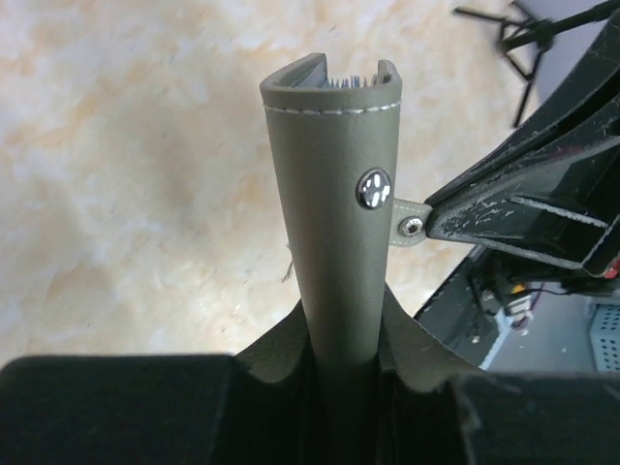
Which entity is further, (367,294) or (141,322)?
(141,322)

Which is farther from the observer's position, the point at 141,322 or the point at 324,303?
the point at 141,322

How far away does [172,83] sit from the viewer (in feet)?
0.824

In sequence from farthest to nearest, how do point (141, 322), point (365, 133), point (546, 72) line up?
point (546, 72) → point (141, 322) → point (365, 133)

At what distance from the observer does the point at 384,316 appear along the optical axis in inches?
4.10

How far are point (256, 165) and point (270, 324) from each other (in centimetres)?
10.8

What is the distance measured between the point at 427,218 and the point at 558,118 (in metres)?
0.068

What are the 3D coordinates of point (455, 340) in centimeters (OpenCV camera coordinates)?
(15.6, 11.5, 43.4)

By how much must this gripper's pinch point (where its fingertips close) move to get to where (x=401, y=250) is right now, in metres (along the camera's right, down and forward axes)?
(0.072, -0.002, 0.239)

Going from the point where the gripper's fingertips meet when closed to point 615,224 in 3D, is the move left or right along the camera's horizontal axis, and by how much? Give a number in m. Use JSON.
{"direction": "right", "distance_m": 0.114}

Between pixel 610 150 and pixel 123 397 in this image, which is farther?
pixel 610 150

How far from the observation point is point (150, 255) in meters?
0.240

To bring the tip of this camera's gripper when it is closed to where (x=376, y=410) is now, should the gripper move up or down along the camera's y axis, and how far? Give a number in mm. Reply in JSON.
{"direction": "down", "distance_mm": 19}

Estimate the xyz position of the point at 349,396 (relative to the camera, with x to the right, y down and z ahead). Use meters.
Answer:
(0.008, 0.034, 0.086)

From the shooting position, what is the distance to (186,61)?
0.844 feet

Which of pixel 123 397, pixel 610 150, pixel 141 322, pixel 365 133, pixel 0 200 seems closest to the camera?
pixel 123 397

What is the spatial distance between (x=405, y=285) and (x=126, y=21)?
293 mm

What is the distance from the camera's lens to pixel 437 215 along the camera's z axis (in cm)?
16.0

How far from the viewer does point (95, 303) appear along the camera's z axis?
0.221m

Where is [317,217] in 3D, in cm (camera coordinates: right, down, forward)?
(0.1, -0.2, 6.9)

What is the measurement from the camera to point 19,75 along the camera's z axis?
0.673 feet

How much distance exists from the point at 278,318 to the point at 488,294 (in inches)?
11.35

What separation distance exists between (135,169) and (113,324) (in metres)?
0.083

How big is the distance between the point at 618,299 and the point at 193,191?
2.680 feet

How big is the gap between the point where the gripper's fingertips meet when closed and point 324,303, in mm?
72

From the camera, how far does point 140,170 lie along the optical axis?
23.8 centimetres

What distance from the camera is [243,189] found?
0.279 metres
